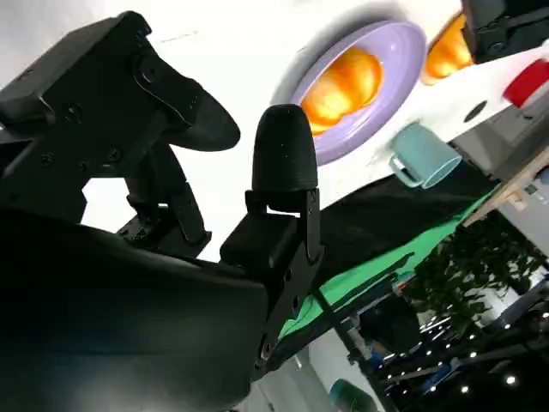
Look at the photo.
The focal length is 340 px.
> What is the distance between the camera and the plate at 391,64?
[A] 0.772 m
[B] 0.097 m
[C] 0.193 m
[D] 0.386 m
D
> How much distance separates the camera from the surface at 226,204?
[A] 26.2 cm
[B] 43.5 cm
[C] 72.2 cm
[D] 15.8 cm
B
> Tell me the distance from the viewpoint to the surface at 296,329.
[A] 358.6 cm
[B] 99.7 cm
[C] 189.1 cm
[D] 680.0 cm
B
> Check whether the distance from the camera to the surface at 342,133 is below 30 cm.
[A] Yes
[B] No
B
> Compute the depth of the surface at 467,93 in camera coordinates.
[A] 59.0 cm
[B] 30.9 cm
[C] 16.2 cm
A
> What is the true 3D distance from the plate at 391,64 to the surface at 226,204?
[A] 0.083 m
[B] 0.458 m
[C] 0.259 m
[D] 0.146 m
C
